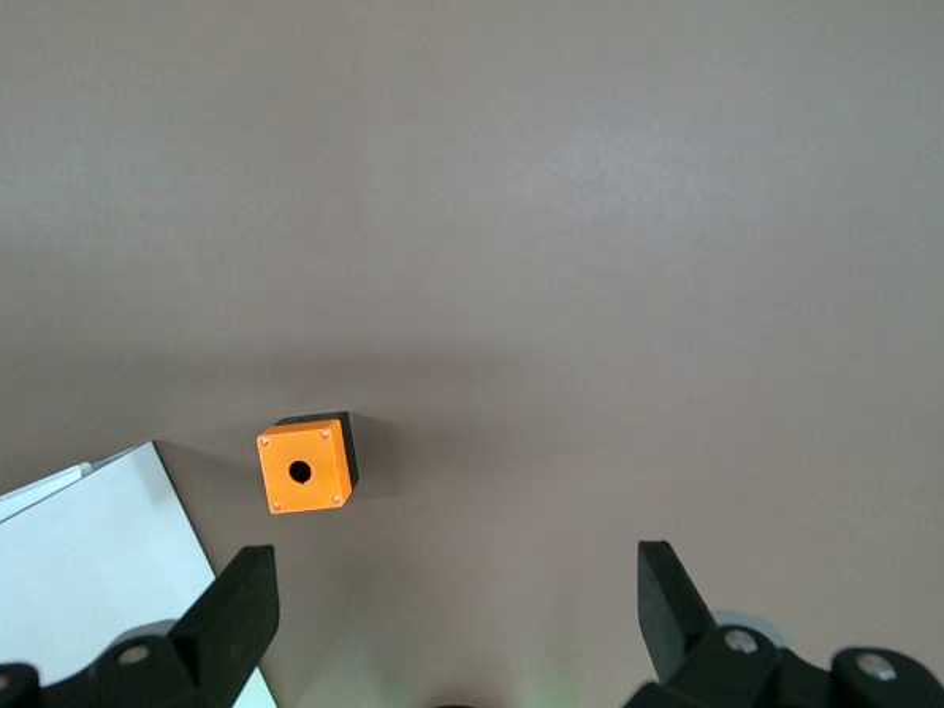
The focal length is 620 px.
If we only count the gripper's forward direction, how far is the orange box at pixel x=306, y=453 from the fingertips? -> Looking down the gripper's axis, the fingertips are behind the orange box at pixel x=306, y=453 by 0.393 metres.
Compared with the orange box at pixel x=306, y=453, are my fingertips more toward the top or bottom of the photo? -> The fingertips are nearer the bottom of the photo than the orange box at pixel x=306, y=453.
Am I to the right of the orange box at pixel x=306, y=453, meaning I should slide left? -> Yes.
